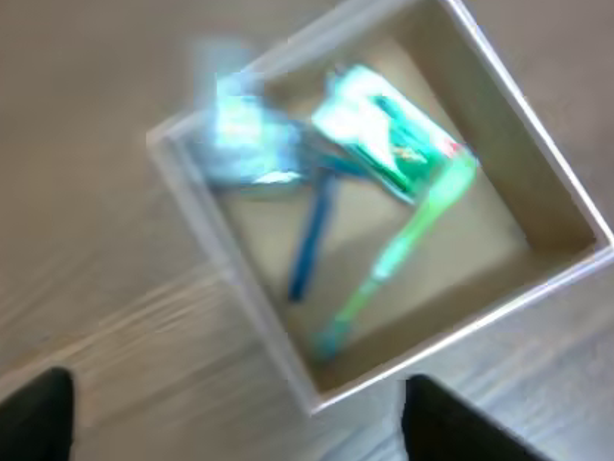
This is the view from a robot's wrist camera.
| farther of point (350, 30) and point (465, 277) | point (465, 277) |
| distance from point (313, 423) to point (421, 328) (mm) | 117 |
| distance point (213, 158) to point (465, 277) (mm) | 214 |
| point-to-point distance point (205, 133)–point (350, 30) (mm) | 108 |
